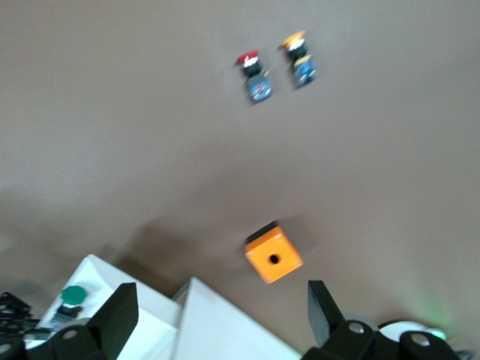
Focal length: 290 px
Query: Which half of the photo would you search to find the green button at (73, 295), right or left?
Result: left
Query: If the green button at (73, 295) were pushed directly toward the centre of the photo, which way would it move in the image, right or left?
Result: right
